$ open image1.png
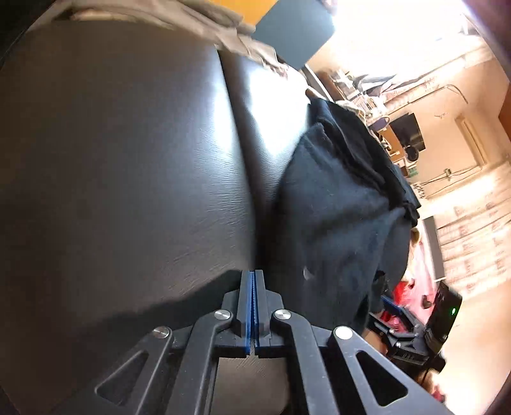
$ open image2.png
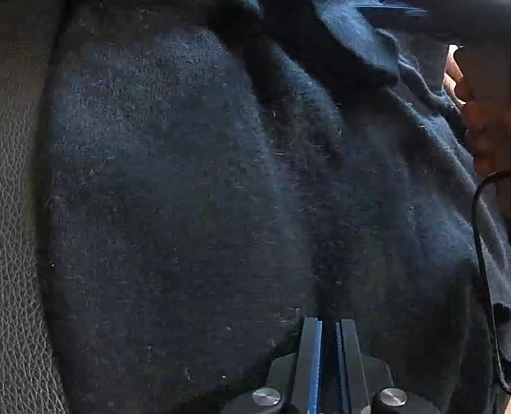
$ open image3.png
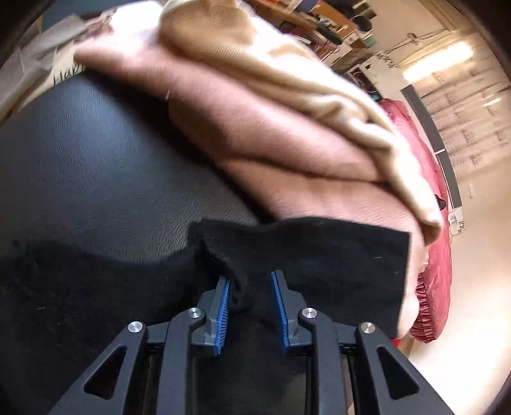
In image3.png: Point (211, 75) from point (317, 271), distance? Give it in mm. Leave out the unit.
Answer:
175
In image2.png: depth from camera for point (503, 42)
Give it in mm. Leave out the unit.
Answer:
100
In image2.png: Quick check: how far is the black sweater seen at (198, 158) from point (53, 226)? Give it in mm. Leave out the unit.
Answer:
52
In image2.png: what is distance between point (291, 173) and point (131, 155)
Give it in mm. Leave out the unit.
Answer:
63
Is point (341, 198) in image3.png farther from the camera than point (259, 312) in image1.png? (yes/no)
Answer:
Yes.
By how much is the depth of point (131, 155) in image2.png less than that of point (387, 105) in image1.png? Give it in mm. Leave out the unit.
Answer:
1189
